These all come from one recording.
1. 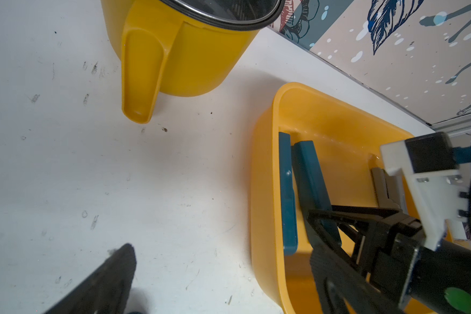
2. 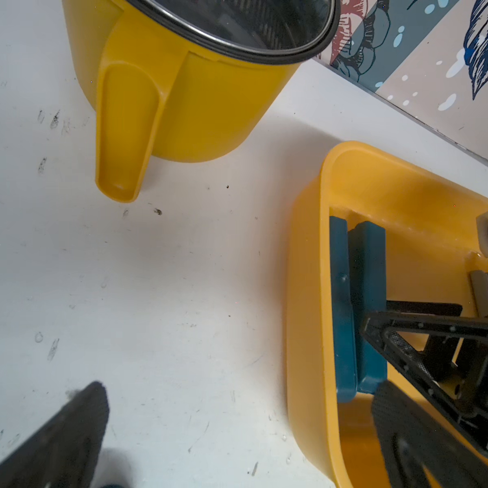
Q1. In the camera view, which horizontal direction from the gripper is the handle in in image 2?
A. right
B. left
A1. B. left

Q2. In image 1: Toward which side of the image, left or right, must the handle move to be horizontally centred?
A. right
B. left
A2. A. right

